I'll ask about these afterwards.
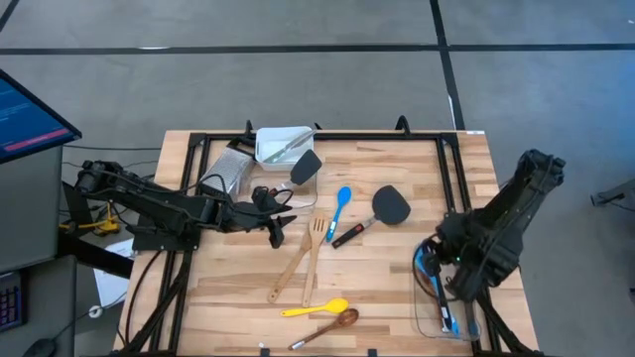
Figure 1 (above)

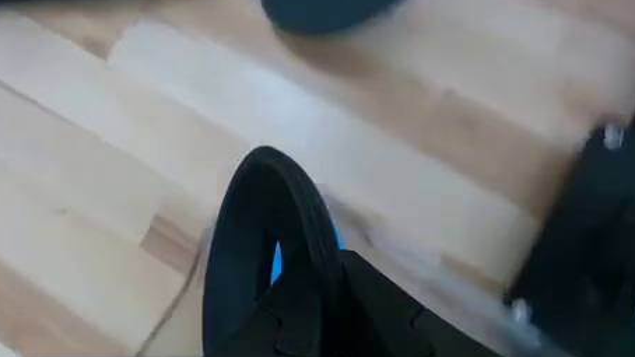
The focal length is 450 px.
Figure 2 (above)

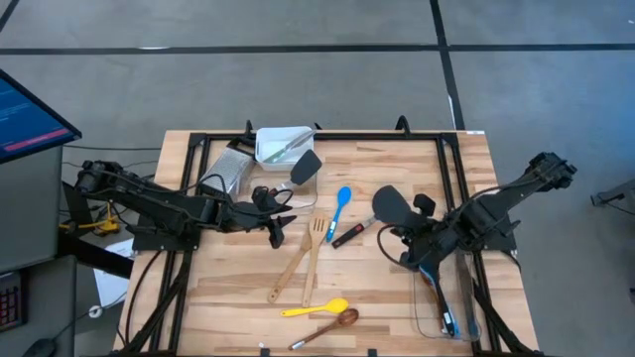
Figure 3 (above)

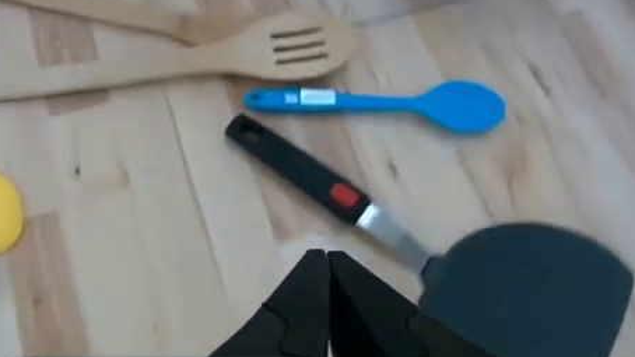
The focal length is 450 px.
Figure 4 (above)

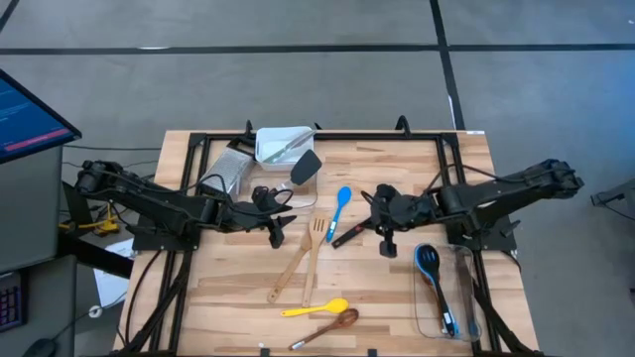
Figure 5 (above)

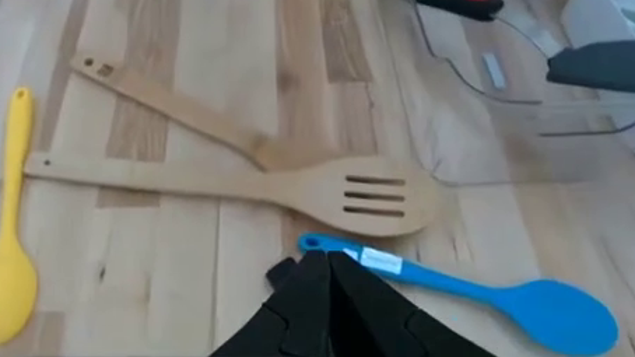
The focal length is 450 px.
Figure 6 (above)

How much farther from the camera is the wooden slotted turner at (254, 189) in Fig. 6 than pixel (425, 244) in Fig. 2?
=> 5.9 centimeters
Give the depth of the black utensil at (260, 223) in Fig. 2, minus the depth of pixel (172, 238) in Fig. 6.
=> -15.7 centimeters
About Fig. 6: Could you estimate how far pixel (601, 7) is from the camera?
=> approx. 39.0 centimeters
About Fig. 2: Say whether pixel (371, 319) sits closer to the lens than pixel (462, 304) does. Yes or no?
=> yes
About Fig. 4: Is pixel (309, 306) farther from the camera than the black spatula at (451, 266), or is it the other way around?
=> the black spatula at (451, 266)
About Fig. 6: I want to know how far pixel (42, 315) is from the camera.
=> approx. 27.5 centimeters
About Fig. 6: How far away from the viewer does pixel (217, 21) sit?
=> approx. 42.1 centimeters
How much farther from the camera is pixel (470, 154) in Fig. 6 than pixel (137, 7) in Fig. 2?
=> 8.3 centimeters
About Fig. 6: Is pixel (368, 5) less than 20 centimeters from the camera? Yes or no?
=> no
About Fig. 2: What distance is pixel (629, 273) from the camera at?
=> approx. 21.2 centimeters
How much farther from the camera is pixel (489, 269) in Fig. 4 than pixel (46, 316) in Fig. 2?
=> 5.2 centimeters
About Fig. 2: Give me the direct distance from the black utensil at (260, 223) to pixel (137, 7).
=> approx. 20.3 centimeters
